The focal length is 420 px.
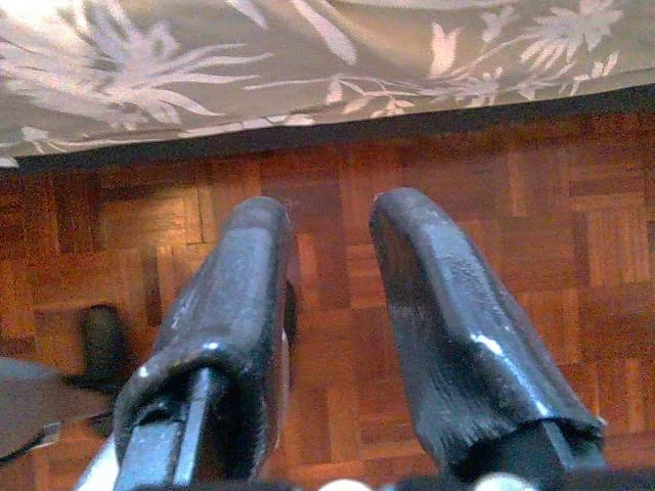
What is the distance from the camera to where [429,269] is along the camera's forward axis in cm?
6.6

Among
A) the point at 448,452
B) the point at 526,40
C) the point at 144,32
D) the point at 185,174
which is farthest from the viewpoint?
the point at 185,174

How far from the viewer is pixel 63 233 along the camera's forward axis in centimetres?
70.4

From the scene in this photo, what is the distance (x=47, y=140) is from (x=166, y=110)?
0.573ft

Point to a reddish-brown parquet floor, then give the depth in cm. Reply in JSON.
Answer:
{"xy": [614, 256], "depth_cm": 71.7}

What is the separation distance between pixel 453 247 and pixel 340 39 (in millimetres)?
310

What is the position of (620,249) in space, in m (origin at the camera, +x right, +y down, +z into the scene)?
(0.526, 0.015, 0.716)

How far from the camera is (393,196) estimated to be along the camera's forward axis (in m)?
0.089

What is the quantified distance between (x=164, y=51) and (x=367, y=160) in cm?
43.3

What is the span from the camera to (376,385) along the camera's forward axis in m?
0.715

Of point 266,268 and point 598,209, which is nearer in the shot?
point 266,268

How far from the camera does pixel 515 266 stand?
0.719 meters

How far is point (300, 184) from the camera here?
70.4cm

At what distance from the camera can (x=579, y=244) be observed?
0.716 m

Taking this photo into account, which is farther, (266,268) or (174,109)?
(174,109)

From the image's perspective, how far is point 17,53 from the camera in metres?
0.305

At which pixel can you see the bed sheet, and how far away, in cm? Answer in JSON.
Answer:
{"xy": [307, 60], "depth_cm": 35.1}

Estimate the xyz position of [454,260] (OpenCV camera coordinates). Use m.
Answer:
(0.021, 0.003, 0.066)

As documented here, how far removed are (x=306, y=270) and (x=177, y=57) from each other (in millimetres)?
442
